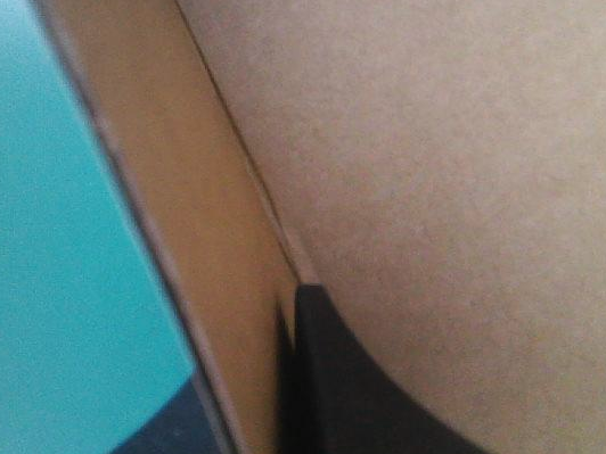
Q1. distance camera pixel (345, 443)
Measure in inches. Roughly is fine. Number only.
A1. 3

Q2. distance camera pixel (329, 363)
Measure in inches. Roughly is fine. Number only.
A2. 3

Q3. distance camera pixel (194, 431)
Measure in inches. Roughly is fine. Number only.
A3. 3

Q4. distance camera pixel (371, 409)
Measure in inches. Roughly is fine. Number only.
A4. 3

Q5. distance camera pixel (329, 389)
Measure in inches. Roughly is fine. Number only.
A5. 3

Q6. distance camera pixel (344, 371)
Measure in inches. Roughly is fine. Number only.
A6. 3

